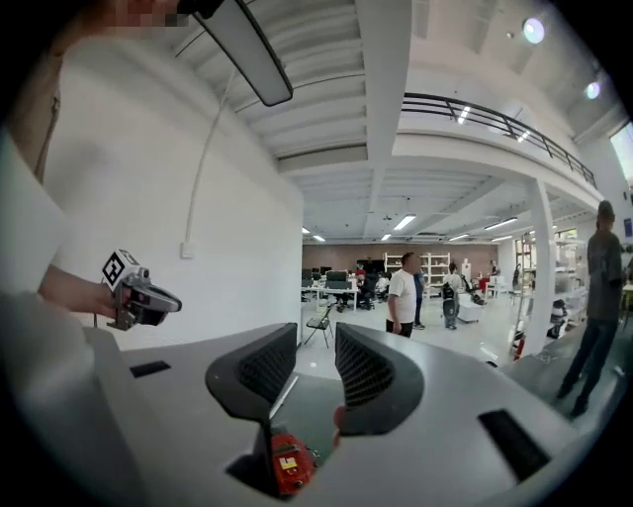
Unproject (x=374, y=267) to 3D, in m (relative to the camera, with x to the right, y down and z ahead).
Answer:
(1.965, 0.582, 4.952)

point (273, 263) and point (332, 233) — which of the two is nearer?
point (273, 263)

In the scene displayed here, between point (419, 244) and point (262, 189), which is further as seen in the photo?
point (419, 244)

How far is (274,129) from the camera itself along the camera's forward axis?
1.272 meters

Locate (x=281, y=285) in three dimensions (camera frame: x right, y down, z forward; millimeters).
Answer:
(-480, 462, 1930)

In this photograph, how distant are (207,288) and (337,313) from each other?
4169mm

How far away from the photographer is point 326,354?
230.2 centimetres

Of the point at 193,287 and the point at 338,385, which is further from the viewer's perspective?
the point at 338,385

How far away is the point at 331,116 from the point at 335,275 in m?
3.934

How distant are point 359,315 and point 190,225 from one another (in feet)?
15.032

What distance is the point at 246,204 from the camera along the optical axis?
4.188 feet

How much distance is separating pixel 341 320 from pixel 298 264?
2.367m

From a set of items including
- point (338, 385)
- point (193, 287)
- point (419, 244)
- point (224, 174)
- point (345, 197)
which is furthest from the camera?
point (419, 244)

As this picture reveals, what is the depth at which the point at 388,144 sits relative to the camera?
1145 millimetres

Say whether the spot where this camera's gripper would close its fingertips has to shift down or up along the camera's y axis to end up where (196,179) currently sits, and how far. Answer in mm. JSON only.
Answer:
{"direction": "up", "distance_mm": 518}

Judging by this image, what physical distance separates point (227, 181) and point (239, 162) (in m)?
0.254

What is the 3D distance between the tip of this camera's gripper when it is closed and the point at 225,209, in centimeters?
122.7

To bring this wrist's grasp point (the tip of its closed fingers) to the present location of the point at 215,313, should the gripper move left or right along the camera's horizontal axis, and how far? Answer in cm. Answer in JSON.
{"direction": "left", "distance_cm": 74.0}

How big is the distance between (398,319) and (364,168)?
2.020 meters

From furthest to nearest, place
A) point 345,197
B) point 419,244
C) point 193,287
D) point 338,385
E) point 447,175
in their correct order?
point 419,244
point 345,197
point 447,175
point 338,385
point 193,287

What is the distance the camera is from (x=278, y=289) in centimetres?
185.3

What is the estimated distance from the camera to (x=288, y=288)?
6.971 ft

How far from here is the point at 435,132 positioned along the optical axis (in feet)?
3.588

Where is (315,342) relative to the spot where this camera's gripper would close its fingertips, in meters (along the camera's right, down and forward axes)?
(-0.041, 1.757, 2.592)

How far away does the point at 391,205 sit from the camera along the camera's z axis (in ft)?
10.452

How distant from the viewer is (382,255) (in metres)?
4.956

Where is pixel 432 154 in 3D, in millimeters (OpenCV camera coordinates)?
(1201, -1001, 1166)
